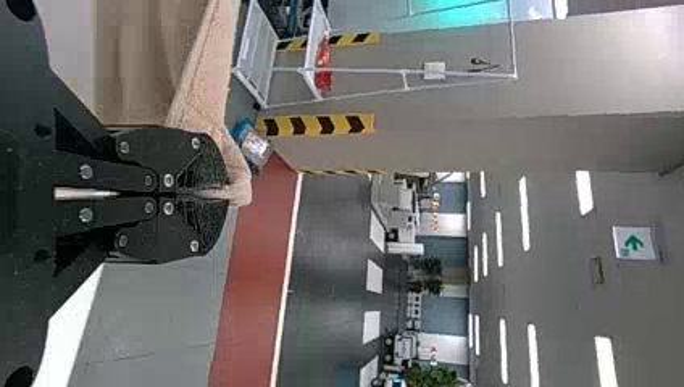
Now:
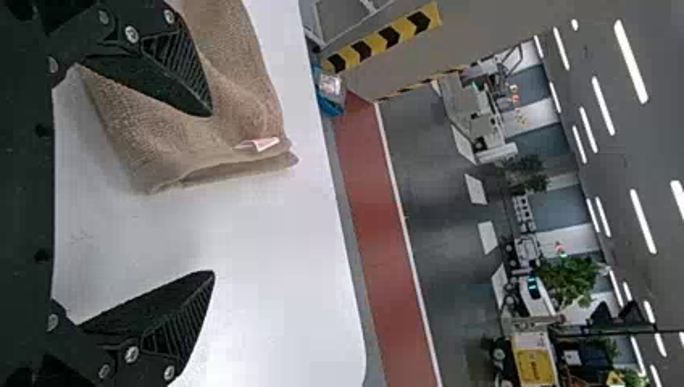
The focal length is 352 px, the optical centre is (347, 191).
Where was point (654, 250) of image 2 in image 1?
[505, 381]
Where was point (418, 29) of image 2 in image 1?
[352, 130]
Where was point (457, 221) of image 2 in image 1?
[345, 303]
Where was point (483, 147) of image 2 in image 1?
[394, 238]
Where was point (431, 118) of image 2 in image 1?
[354, 198]
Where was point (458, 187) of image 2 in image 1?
[358, 270]
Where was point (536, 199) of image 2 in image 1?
[428, 300]
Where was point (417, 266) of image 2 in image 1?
[283, 345]
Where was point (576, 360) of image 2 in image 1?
out of view
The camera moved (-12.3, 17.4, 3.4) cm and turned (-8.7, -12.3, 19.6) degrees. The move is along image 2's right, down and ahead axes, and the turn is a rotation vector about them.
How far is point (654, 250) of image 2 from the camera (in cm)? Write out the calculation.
Match in image 1: (505, 381)
Lens distortion: small
With the camera's turn undone = (505, 381) rotated by (8.7, 12.3, -19.6) degrees = (646, 259)
Shift in y = 259 − 250 = 9 px, too small to triangulate
Depth ≈ 663.2 cm
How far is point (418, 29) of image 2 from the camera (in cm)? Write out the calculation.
Match in image 1: (352, 130)
Lens distortion: small
With the camera's turn undone = (352, 130) rotated by (8.7, 12.3, -19.6) degrees = (397, 61)
Shift in y = 61 − 29 = 32 px
Pixels from centre = 61 − 191 = -130 px
Depth = (focal length × move down − pixels from centre × move ahead) / shift = (352 × 17.4 − (-130) × 3.4) / 32 = (6124.8 − (-442)) / 32 = 6566.8 / 32 = 205.2 cm
